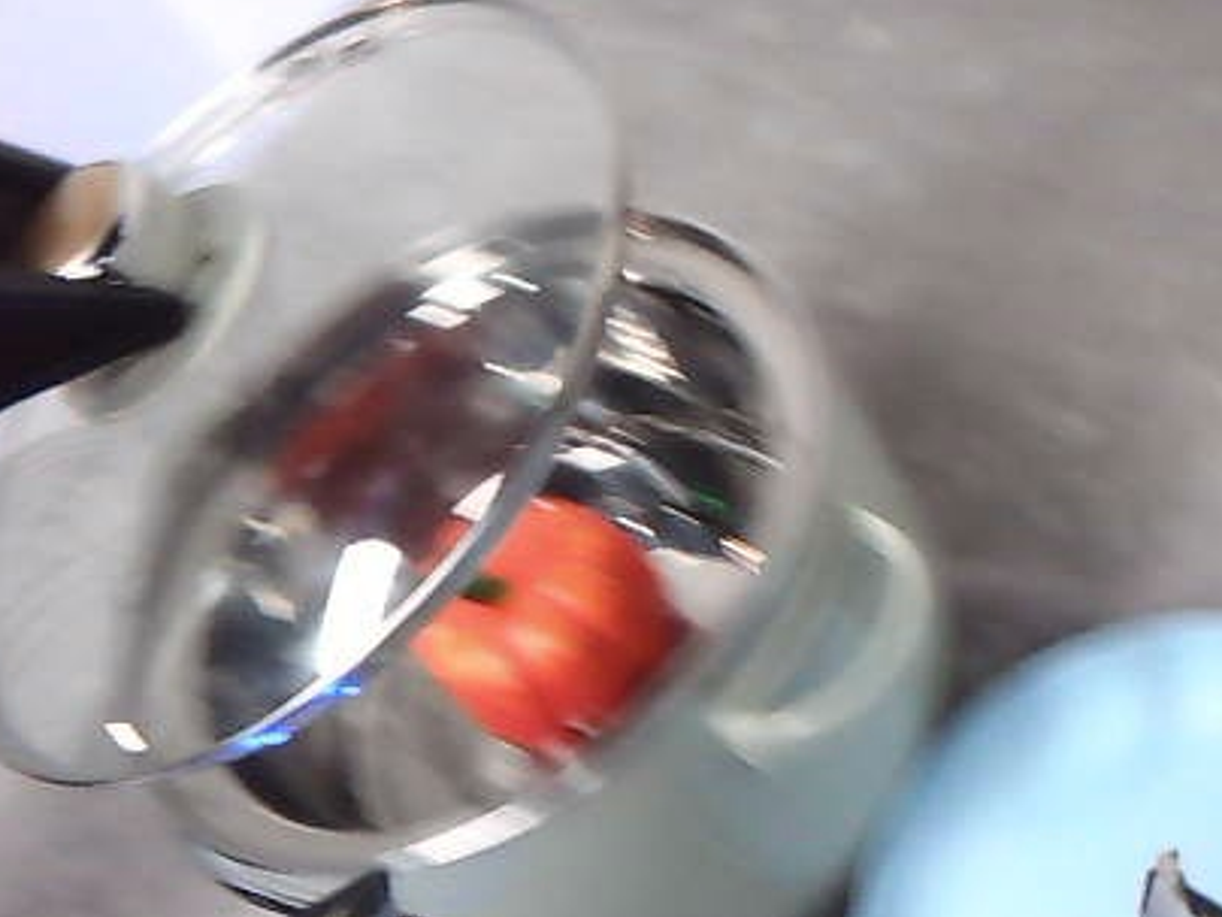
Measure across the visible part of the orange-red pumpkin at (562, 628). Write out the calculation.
Real size ≈ 7.4 cm
Edge pixels: (482, 724), (636, 541)
Apparent size = √((636 − 482)² + (724 − 541)²) = 239 px
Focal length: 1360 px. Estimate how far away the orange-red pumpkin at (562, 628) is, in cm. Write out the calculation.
Distance = focal length × real size / apparent size = 1360 × 7.4 / 239 = 42.1 cm
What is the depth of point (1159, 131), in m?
0.56
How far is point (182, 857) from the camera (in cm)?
56.2
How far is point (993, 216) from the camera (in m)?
0.58
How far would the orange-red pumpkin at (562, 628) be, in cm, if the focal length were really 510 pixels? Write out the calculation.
Distance = focal length × real size / apparent size = 510 × 7.4 / 239 = 15.8 cm
